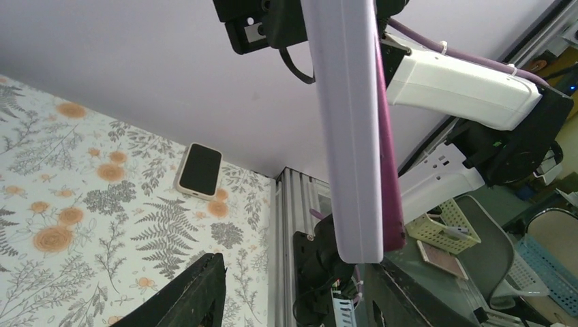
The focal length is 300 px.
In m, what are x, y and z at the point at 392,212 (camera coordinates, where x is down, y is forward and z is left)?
(0.013, 0.076, -0.026)

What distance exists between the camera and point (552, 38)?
0.588 metres

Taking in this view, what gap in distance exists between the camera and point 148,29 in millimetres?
564

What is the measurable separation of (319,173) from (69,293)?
580 millimetres

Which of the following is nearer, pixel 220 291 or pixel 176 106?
pixel 220 291

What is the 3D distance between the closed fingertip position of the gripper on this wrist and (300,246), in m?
0.506

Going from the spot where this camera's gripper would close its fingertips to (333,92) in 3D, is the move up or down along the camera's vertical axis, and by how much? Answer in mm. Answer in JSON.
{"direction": "up", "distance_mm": 49}

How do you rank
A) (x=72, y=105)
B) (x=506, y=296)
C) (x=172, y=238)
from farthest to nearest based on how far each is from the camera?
(x=506, y=296) > (x=72, y=105) > (x=172, y=238)

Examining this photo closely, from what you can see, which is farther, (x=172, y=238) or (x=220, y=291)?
(x=172, y=238)

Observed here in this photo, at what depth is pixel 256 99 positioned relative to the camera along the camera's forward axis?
0.662m

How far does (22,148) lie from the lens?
459mm

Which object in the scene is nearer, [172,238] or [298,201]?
[172,238]

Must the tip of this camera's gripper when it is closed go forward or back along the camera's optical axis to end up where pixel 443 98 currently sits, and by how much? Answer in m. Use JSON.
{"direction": "forward", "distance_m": 0.203}

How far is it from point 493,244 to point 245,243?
775mm

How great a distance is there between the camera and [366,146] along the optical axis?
6.5cm

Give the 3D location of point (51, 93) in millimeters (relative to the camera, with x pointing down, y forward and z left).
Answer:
(-136, 575, 471)

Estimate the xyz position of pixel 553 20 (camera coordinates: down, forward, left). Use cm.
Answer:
(-27.5, 56.8, -51.0)

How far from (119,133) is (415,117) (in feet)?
2.154

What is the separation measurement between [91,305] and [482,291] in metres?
1.026

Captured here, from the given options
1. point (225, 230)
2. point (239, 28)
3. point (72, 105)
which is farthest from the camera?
point (72, 105)

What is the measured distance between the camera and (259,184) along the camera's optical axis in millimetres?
681

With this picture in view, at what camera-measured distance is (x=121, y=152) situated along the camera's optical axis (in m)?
0.551

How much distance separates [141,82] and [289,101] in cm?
31.9

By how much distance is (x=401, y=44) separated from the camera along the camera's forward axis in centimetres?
27.0

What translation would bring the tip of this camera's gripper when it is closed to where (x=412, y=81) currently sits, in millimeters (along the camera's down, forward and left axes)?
(-111, 182, -113)

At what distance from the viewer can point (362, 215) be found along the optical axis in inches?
2.91

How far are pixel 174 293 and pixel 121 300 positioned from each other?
39.2cm
